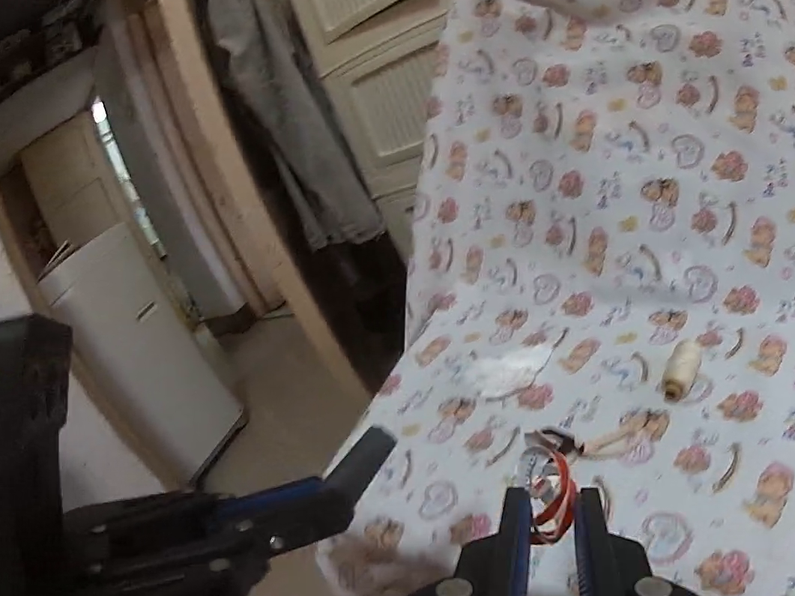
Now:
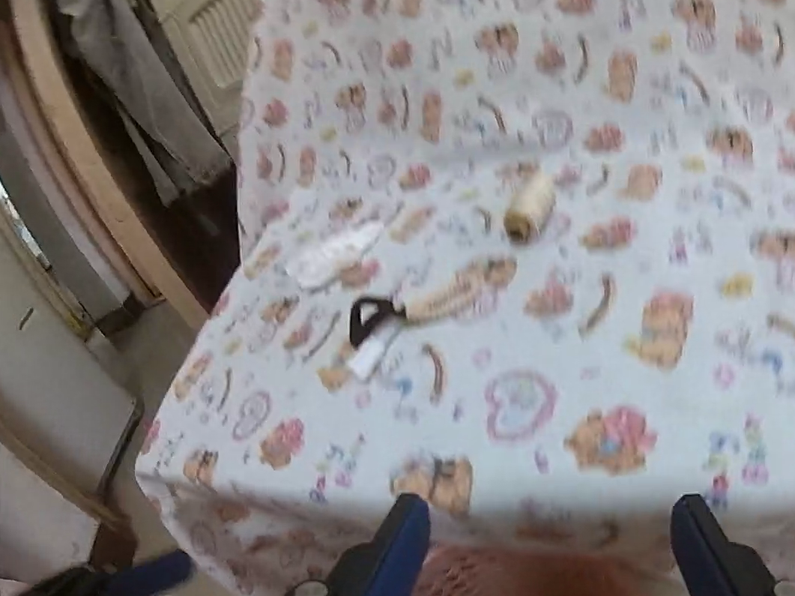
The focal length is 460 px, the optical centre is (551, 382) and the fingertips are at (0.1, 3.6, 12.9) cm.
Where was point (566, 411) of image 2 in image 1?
[698, 549]
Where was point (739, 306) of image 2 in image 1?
out of view
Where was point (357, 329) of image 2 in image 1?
[536, 449]
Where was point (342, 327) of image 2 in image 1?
[520, 442]
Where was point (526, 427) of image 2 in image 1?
[670, 556]
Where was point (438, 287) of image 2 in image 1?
[607, 431]
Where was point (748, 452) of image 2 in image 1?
out of view
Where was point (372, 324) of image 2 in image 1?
[555, 452]
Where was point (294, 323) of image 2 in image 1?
[474, 426]
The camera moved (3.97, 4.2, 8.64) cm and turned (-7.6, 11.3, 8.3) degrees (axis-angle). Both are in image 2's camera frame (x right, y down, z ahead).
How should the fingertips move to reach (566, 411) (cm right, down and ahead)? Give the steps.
Same point in image 1: (698, 549)
Lens distortion: too large to triangulate
Depth ≈ 18.5 cm
Right of the camera = (x − centre x) × depth ÷ focal length = (566 − 551) × 18.5 ÷ 460 = 0.6 cm
Down from the camera = (y − centre y) × depth ÷ focal length = (411 − 382) × 18.5 ÷ 460 = 1.2 cm
From the fingertips = (right, down, depth) − fingertips = (0.6, 1.2, 18.5) − (0.1, 3.6, 12.9) = (0.5, -2.4, 5.6) cm
Would the fingertips close on that exact spot? no
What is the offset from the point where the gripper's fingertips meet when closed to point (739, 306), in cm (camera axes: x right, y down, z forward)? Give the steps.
Same point in image 1: out of view, so can't triangulate
Depth ≈ 19.9 cm
Right of the camera ≈ 8.8 cm
Down from the camera ≈ -3.6 cm
From the fingertips = (right, down, depth) − fingertips = (8.8, -3.6, 19.9) − (0.1, 3.6, 12.9) = (8.7, -7.2, 7.0) cm
Would the fingertips close on that exact spot? no
